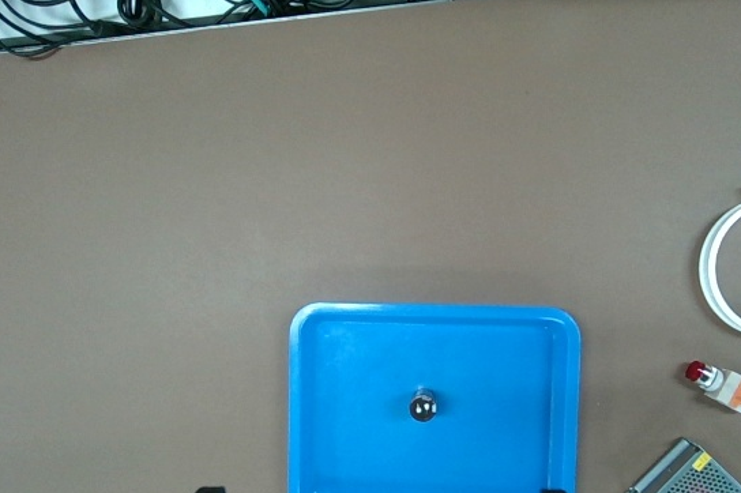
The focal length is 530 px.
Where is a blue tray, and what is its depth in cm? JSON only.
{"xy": [470, 469], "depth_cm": 63.7}
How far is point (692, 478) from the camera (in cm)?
59.3
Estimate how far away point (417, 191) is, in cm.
63.1
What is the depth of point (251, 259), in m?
0.64
